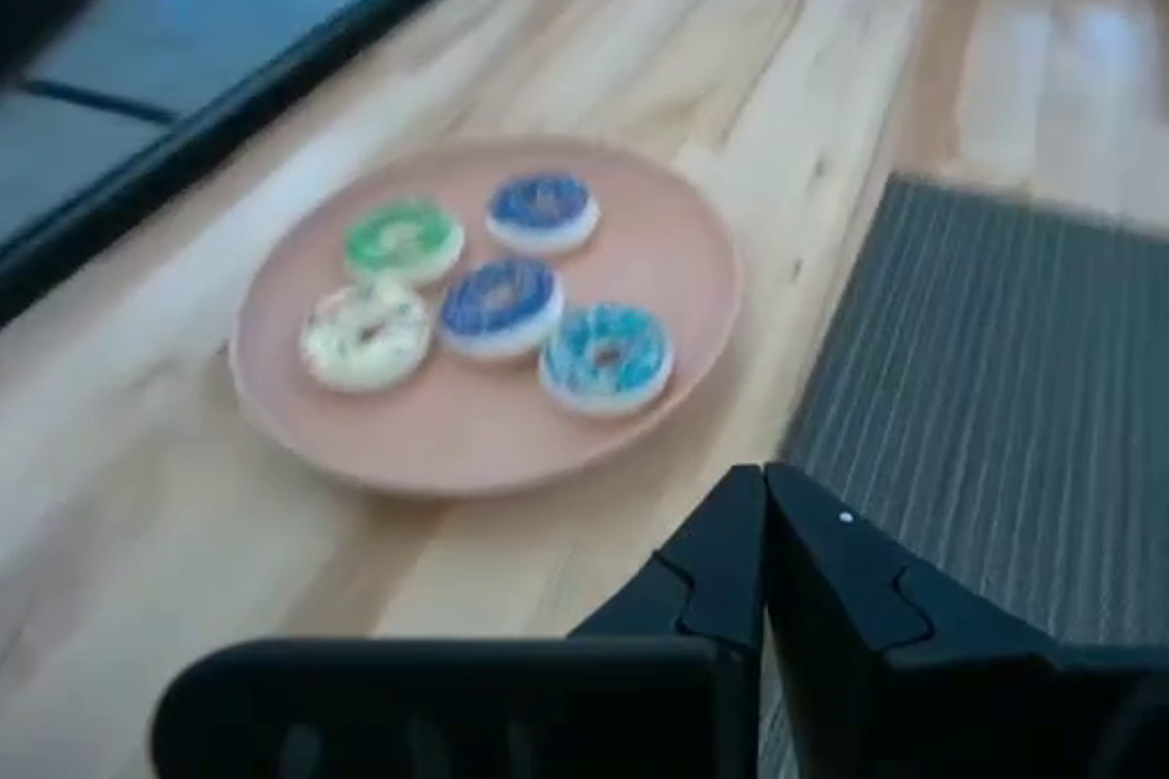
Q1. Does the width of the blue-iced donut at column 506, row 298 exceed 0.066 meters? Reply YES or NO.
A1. NO

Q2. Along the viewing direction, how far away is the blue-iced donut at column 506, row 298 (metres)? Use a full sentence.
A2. Relative to the camera, the blue-iced donut at column 506, row 298 sits at a depth of 0.285 meters.

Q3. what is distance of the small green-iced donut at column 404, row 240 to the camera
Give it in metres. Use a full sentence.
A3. Measured from the camera, the small green-iced donut at column 404, row 240 is 0.313 meters away.

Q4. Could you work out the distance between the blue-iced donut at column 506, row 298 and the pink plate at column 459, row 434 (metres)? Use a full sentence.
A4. The direct distance between the blue-iced donut at column 506, row 298 and the pink plate at column 459, row 434 works out to 0.055 meters.

